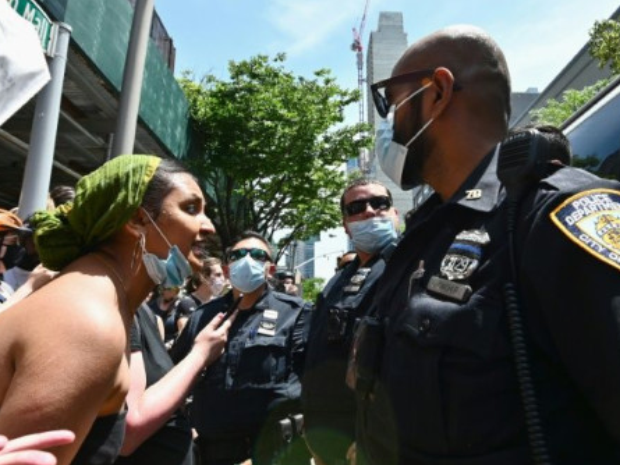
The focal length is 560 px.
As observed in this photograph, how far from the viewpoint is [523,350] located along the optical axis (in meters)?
0.96

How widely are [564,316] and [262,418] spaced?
103 inches

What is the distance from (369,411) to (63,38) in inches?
229

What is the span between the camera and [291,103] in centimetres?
1603

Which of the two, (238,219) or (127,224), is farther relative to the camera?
(238,219)

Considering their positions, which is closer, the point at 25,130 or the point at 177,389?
the point at 177,389

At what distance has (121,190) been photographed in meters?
1.83

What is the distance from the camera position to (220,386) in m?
3.35

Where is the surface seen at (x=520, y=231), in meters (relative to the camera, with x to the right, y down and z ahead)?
(0.40, 0.00, 1.06)

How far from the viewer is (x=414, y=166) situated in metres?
1.72

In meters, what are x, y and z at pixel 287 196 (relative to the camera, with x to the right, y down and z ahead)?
(-0.67, -1.09, 17.53)

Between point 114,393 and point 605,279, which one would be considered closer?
point 605,279

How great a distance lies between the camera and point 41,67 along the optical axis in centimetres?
137

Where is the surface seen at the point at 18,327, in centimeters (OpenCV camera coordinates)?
(-69, 23, 135)

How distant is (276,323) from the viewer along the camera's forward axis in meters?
3.56

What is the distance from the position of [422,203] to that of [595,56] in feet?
29.0

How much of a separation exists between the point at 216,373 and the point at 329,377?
2.76 feet

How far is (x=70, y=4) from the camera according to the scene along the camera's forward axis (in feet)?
23.1

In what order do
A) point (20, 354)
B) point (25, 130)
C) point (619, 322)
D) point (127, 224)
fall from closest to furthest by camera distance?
1. point (619, 322)
2. point (20, 354)
3. point (127, 224)
4. point (25, 130)

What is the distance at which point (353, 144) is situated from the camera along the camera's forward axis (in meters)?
16.9

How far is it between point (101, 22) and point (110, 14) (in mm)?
422

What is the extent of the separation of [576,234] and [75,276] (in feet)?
4.16

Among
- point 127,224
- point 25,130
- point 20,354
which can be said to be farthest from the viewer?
point 25,130
